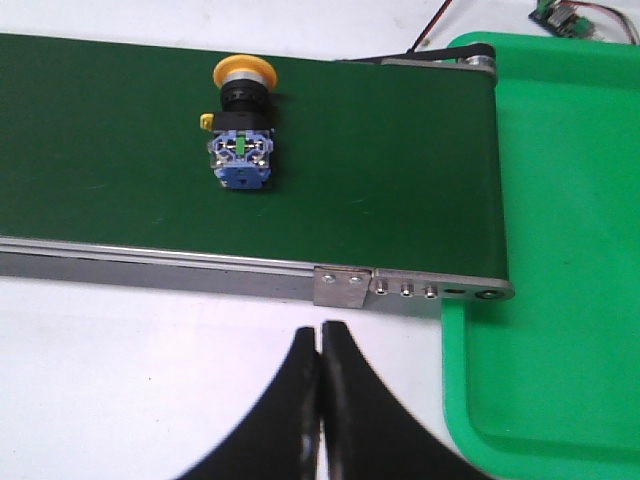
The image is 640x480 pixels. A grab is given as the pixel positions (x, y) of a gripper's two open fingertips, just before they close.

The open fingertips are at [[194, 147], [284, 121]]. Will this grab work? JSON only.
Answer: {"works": true}

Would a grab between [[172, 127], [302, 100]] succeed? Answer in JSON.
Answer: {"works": true}

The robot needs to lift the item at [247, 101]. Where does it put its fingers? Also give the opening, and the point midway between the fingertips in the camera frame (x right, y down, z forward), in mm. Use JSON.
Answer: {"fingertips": [[174, 138], [301, 127]], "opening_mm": 76, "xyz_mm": [-47, -58, 298]}

